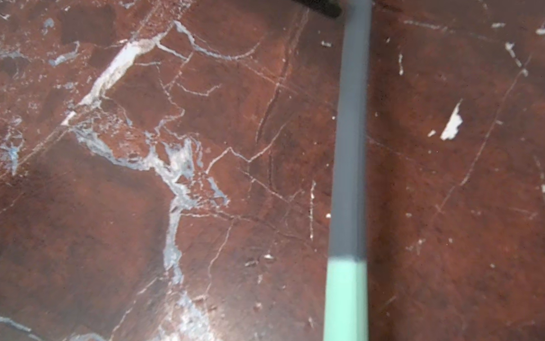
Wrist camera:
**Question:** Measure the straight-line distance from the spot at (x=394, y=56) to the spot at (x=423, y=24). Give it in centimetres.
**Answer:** Roughly 1.6cm

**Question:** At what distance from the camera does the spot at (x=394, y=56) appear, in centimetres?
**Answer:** Roughly 13.5cm

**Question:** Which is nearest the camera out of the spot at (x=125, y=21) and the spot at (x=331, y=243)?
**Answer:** The spot at (x=331, y=243)

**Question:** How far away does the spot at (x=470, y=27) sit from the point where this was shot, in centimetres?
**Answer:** Roughly 12.8cm

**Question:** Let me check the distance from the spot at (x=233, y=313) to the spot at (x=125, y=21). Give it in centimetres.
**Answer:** Roughly 13.6cm

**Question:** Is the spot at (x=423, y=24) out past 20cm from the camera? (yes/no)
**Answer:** No

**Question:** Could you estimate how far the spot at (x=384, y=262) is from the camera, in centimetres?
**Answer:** Roughly 11.0cm

